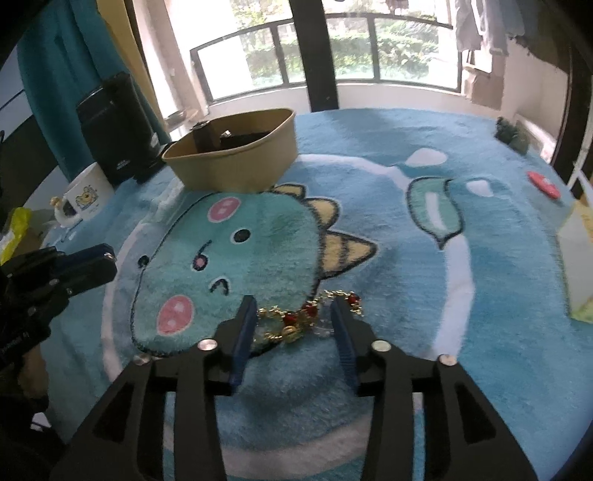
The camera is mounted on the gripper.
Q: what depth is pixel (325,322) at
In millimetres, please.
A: Depth: 125 millimetres.
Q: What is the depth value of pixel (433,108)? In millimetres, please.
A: About 1317 millimetres.
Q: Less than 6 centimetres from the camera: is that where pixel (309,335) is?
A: No
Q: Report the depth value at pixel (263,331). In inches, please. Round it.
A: The depth is 5 inches.
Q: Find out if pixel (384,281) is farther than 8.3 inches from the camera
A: No
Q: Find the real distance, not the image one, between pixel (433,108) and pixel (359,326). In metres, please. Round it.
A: That's roughly 1.98 metres.
